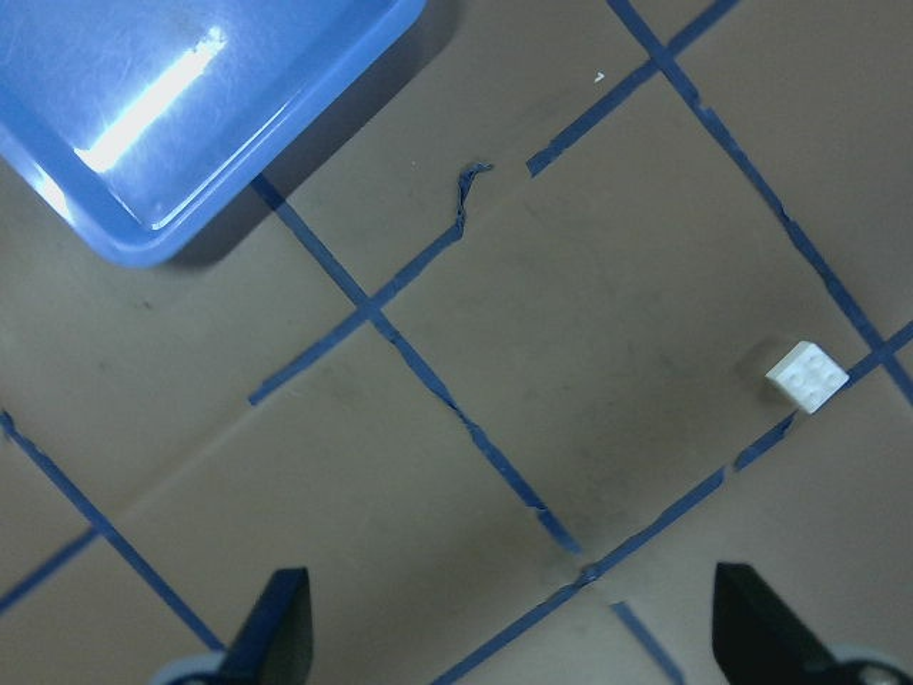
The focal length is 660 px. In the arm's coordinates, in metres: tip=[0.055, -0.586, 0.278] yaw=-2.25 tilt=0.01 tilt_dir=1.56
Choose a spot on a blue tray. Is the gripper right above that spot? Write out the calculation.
Blue tray: pixel (144, 107)
Where the gripper would land: (481, 390)
Error right in the image ≈ -0.208 m
Error up in the image ≈ 0.184 m
Image right, in the arm's axes = (cos(yaw), sin(yaw)) = (cos(-2.25), sin(-2.25)) = (-0.628, -0.778)
Image up, in the arm's axes = (-sin(yaw), cos(yaw)) = (0.778, -0.628)
Move = error right × image right + error up × image up = -0.208 × (-0.628, -0.778) + 0.184 × (0.778, -0.628) = (0.274, 0.046) m
New position = tip + move = (0.055, -0.586) + (0.274, 0.046) = (0.329, -0.540) m
Distance to move = √(0.274² + 0.046²) = 0.278 m
Lined up (within 0.02 m)? 0.278 ≥ 0.02, so no
